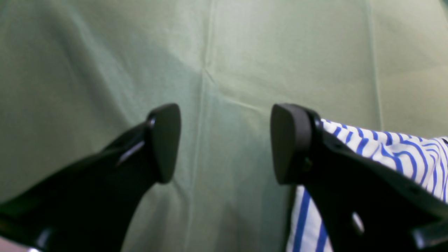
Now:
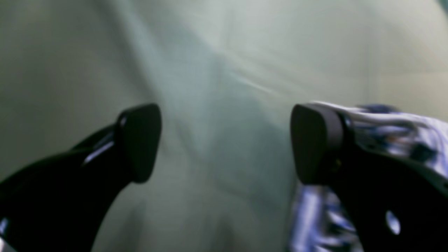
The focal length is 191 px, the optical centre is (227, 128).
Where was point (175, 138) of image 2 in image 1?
hidden
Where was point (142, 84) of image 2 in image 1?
[112, 117]
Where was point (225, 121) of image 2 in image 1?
[211, 151]
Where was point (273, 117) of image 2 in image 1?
[265, 139]
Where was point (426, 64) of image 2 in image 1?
[428, 60]
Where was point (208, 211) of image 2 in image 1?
out of view
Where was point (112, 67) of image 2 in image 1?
[75, 101]
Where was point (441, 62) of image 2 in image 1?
[444, 56]
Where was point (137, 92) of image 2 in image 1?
[106, 127]
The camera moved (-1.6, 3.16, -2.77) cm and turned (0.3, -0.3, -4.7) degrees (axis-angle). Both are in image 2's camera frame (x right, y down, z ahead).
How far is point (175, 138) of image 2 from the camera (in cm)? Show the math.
Match in image 1: hidden, so can't triangulate
Depth by eye ≈ 21.2 cm
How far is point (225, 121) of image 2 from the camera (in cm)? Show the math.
Match in image 1: (211, 151)
Lens distortion: small
Without the rotation = (211, 151) rotated by (-0.3, 0.3, 4.7) degrees = (210, 151)
Parallax in y = 151 - 121 = 30 px
Pixels from centre = 151 - 128 = 23 px
Depth = (focal length * move down - pixels from centre * move ahead) / parallax = (191 * 3.16 - 23 * (-2.77)) / 30 = (603.56 - (-63.71)) / 30 = 667.27 / 30 = 22.2 cm
